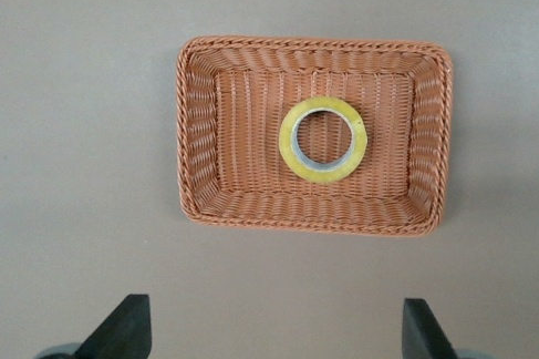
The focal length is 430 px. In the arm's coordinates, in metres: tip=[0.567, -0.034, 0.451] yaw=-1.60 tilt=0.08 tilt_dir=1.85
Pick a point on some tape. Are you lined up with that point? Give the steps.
Tape: at (317, 172)
Spot straight below the gripper: (320, 172)
Offset right in the picture ≈ -0.004 m
Offset up in the picture ≈ 0.001 m
Picture right, in the arm's axes = (cos(yaw), sin(yaw)) = (cos(-1.60), sin(-1.60)) = (-0.029, -1.000)
Picture up, in the arm's axes = (-sin(yaw), cos(yaw)) = (1.000, -0.029)
Move = offset right × picture right + offset up × picture up = -0.004 × (-0.029, -1.000) + 0.001 × (1.000, -0.029) = (0.001, 0.004) m
New position = tip + move = (0.567, -0.034) + (0.001, 0.004) = (0.568, -0.030) m
Distance to move = √(0.001² + 0.004²) = 0.004 m
Lined up (within 0.02 m)? 0.004 < 0.02, so yes
